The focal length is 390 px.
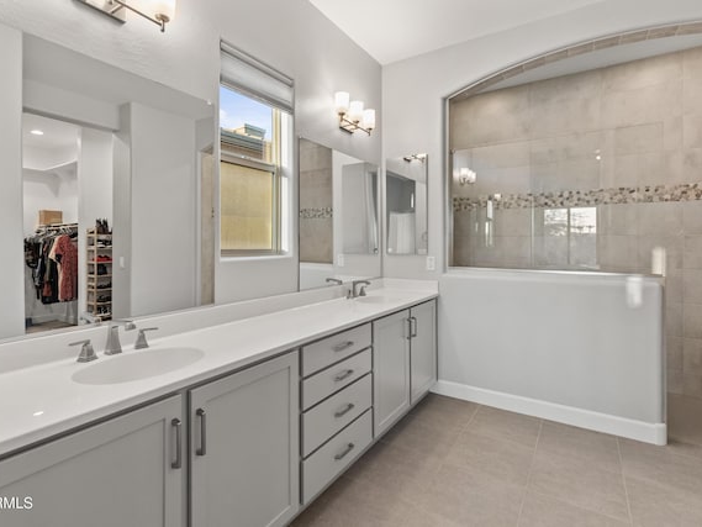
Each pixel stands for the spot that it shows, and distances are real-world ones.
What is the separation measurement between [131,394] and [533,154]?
3.17m

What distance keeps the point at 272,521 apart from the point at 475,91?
10.4 ft

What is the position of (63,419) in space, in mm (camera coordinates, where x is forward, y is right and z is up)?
(845, -638, -345)

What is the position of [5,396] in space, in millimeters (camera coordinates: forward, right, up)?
(979, -893, -344)

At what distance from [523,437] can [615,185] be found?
1968 mm

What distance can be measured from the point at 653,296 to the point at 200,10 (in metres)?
2.96

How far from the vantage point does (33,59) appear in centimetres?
126

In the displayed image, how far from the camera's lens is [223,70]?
192 cm

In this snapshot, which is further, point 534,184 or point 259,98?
point 534,184

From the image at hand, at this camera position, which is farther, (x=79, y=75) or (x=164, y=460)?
(x=79, y=75)

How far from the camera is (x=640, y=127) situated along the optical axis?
9.48 feet

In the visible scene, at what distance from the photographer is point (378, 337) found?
7.18ft

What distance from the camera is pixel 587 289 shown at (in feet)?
8.62

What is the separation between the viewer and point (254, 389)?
1.36 metres

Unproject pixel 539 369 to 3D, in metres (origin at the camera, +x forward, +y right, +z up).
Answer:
(2.77, 1.31, -0.74)

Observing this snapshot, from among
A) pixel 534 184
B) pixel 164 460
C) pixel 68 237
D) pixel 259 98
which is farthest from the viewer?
pixel 534 184

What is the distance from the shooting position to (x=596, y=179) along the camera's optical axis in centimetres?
297

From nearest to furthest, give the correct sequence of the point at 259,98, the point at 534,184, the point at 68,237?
the point at 68,237, the point at 259,98, the point at 534,184

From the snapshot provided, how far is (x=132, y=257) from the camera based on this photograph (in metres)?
1.51

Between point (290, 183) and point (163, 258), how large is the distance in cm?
99

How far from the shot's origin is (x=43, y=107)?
1.27 meters

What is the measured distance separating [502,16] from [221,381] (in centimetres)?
291

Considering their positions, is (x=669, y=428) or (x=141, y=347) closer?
(x=141, y=347)
